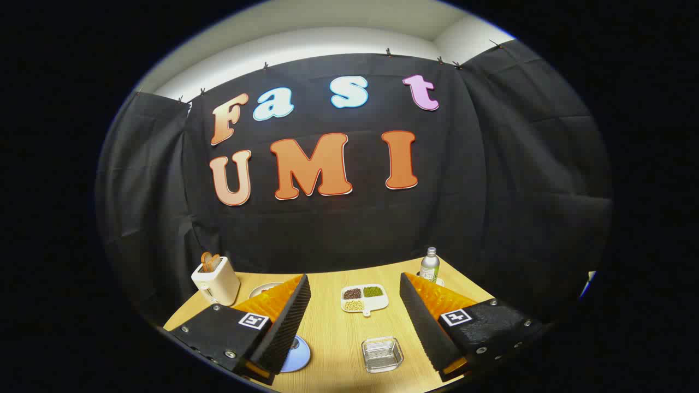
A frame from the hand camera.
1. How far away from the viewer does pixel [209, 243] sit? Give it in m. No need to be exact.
Around 0.79 m.
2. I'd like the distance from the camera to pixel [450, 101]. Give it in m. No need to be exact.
Around 0.75 m.
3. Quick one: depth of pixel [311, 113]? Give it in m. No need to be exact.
Around 0.72 m.
